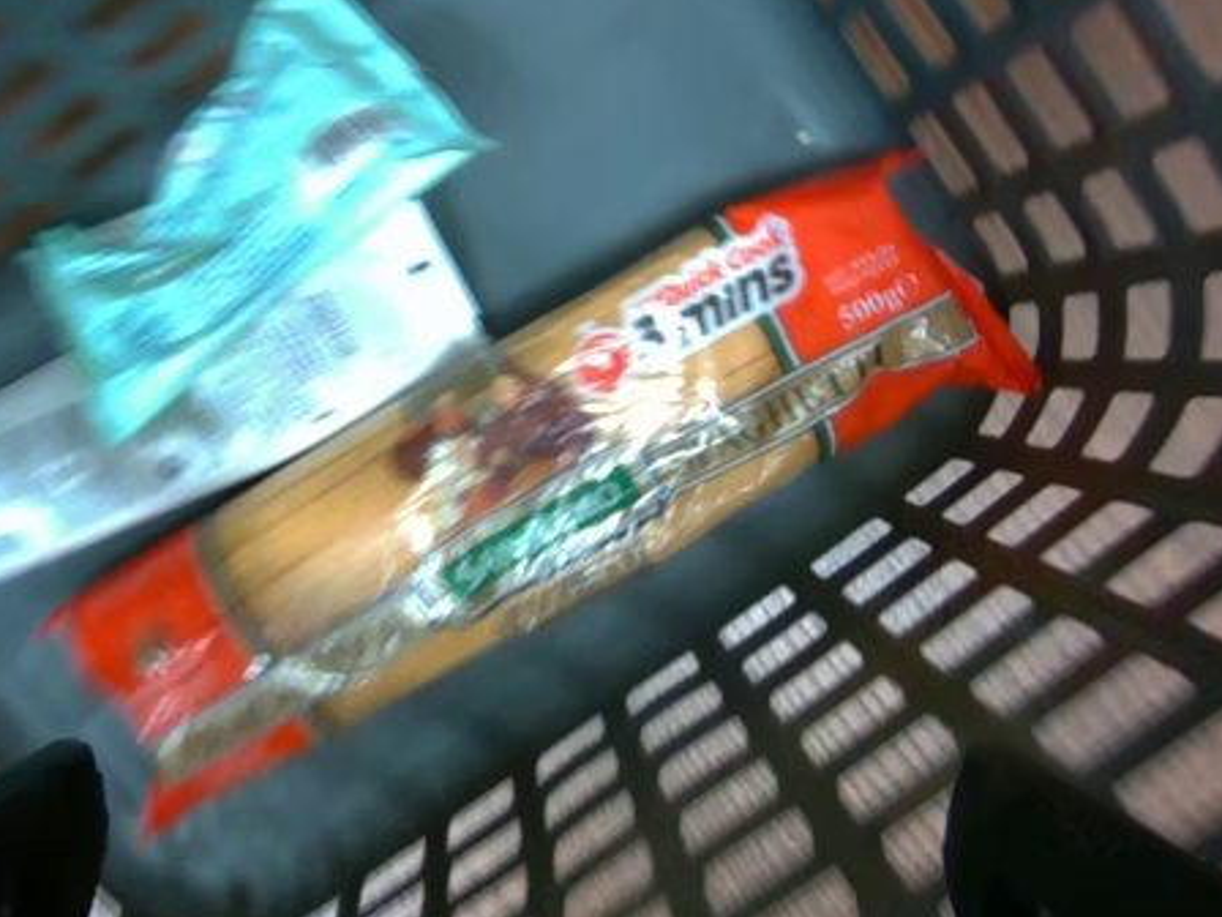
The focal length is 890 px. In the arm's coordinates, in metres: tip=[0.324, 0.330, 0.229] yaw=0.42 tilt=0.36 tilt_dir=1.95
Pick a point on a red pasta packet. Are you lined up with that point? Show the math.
Red pasta packet: pixel (535, 503)
Where the gripper would land: (498, 537)
Error right in the image ≈ 0.011 m
Error up in the image ≈ 0.010 m
Image right, in the arm's axes = (cos(yaw), sin(yaw)) = (cos(0.42), sin(0.42)) = (0.913, 0.408)
Image up, in the arm's axes = (-sin(yaw), cos(yaw)) = (-0.408, 0.913)
Move = error right * image right + error up * image up = 0.011 * (0.913, 0.408) + 0.010 * (-0.408, 0.913) = (0.006, 0.014) m
Goal = tip + move = (0.324, 0.330) + (0.006, 0.014) = (0.330, 0.344) m
Distance to move = sqrt(0.006^2 + 0.014^2) = 0.015 m
Lined up (within 0.02 m)? 0.015 < 0.02, so yes
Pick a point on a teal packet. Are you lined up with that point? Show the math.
Teal packet: pixel (263, 216)
Where the gripper would land: (498, 537)
Error right in the image ≈ -0.065 m
Error up in the image ≈ 0.090 m
Image right, in the arm's axes = (cos(yaw), sin(yaw)) = (cos(0.42), sin(0.42)) = (0.913, 0.408)
Image up, in the arm's axes = (-sin(yaw), cos(yaw)) = (-0.408, 0.913)
Move = error right * image right + error up * image up = -0.065 * (0.913, 0.408) + 0.090 * (-0.408, 0.913) = (-0.096, 0.056) m
Goal = tip + move = (0.324, 0.330) + (-0.096, 0.056) = (0.228, 0.386) m
Distance to move = sqrt((-0.096)^2 + 0.056^2) = 0.111 m
Lined up (within 0.02 m)? 0.111 >= 0.02, so no
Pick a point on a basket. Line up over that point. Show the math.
Basket: pixel (1163, 612)
Where the gripper would land: (498, 537)
Error right in the image ≈ 0.132 m
Error up in the image ≈ 0.000 m
Image right, in the arm's axes = (cos(yaw), sin(yaw)) = (cos(0.42), sin(0.42)) = (0.913, 0.408)
Image up, in the arm's axes = (-sin(yaw), cos(yaw)) = (-0.408, 0.913)
Move = error right * image right + error up * image up = 0.132 * (0.913, 0.408) + 0.000 * (-0.408, 0.913) = (0.121, 0.054) m
Goal = tip + move = (0.324, 0.330) + (0.121, 0.054) = (0.445, 0.384) m
Distance to move = sqrt(0.121^2 + 0.054^2) = 0.133 m
Already lined up (within 0.02 m)? 0.133 >= 0.02, so no
